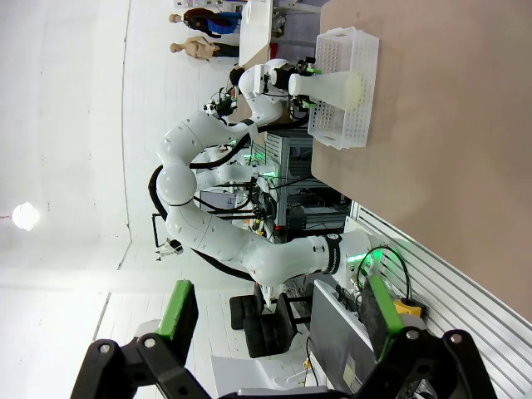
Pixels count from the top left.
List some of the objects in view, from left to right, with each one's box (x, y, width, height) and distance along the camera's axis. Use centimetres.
1. light bulb: [12, 202, 28, 29]; 401.0 cm
2. clothed mannequin: [169, 8, 72, 30]; 351.3 cm
3. black office chair: [229, 284, 36, 46]; 323.9 cm
4. black office chair: [244, 293, 67, 65]; 259.9 cm
5. white plastic basket: [308, 27, 71, 123]; 70.6 cm

